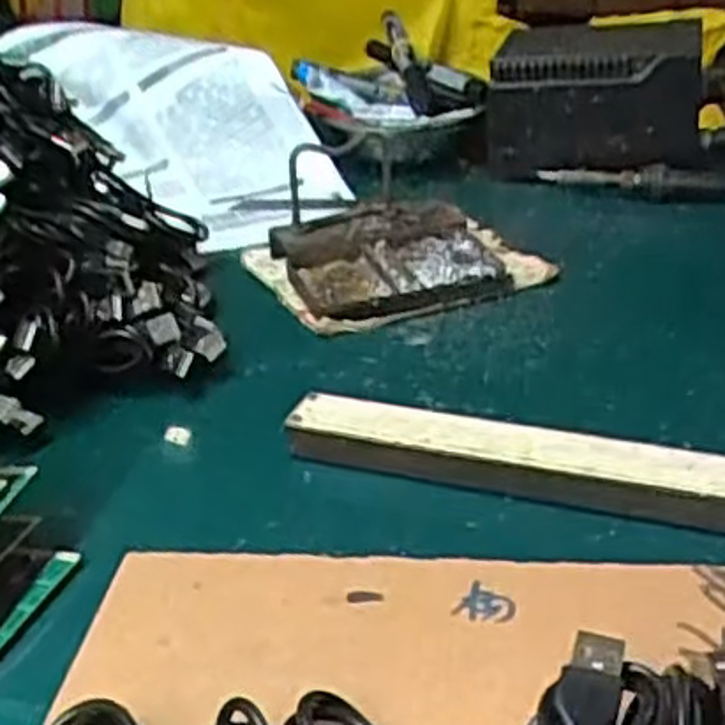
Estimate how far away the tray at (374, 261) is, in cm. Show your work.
Opposite edges: (287, 278), (483, 242)
Real span ≈ 11.2 cm
Span in pixels = √((483 - 287)² + (278 - 242)²) = 199 px
Focal length ≈ 1050 px
Distance from the camera = focal length × real span / span in pixels = 1050 × 11.2 / 199 = 59.1 cm
